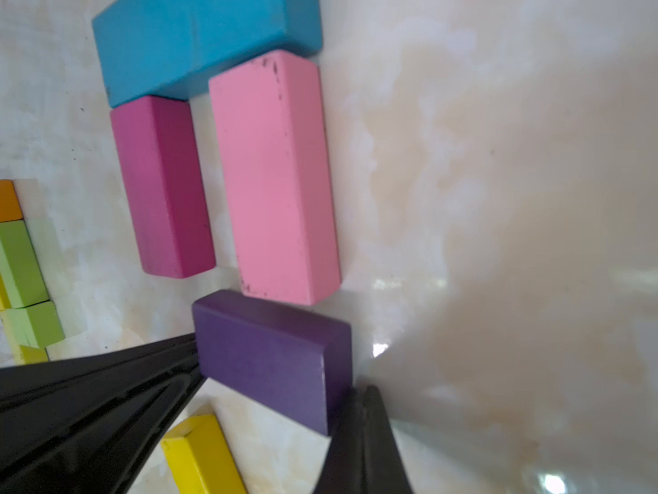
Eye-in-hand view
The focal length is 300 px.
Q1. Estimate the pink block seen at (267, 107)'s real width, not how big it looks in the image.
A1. 0.030 m

